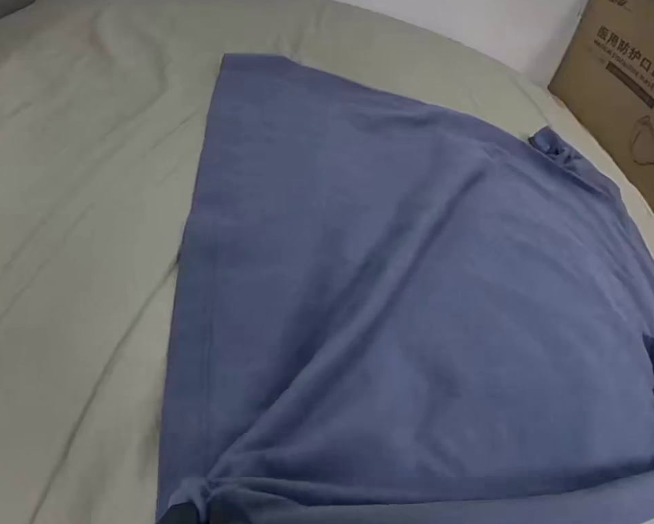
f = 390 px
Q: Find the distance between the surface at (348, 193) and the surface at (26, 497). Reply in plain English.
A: Straight line: 0.273 m.
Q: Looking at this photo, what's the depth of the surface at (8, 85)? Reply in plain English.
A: About 0.304 m.
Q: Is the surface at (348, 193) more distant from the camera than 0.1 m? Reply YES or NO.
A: YES.
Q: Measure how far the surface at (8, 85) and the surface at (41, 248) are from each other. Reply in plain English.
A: I'd say 0.286 m.
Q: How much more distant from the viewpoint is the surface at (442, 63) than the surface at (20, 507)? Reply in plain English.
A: Looks like 0.614 m.
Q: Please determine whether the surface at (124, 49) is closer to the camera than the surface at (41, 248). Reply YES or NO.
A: NO.
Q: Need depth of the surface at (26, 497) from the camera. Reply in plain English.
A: Roughly 0.101 m from the viewpoint.
